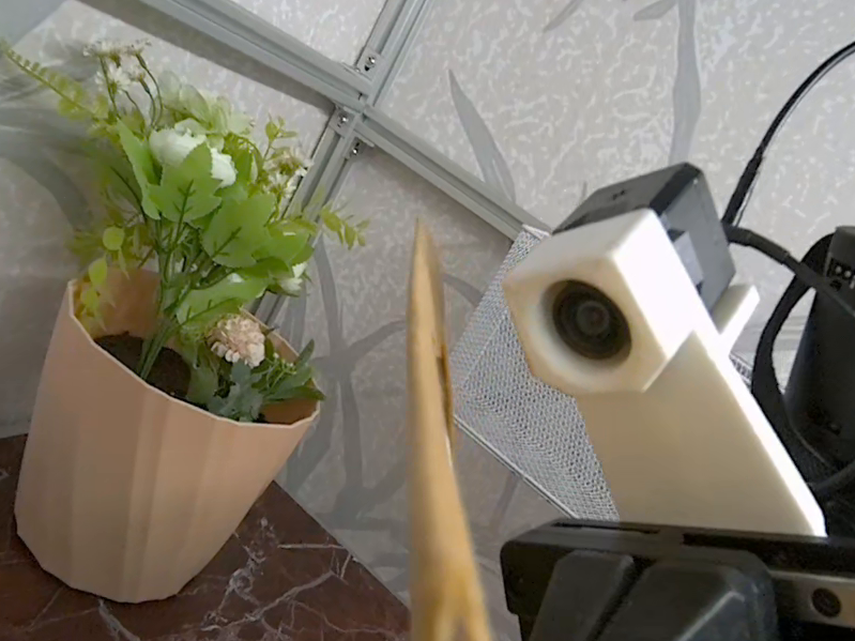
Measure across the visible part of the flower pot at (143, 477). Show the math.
Physical span ≈ 16.2 cm
Edges: (32, 415), (241, 517)
Apparent span = √((241 − 32)² + (517 − 415)²) = 233 px
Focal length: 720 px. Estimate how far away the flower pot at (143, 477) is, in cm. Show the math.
Depth = focal length × physical span ÷ apparent span = 720 × 16.2 ÷ 233 = 50.1 cm
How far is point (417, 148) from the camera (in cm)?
76.9
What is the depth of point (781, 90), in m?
0.654
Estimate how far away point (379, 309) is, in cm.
83.0
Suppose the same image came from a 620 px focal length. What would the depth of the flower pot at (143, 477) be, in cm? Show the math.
Depth = focal length × physical span ÷ apparent span = 620 × 16.2 ÷ 233 = 43.1 cm
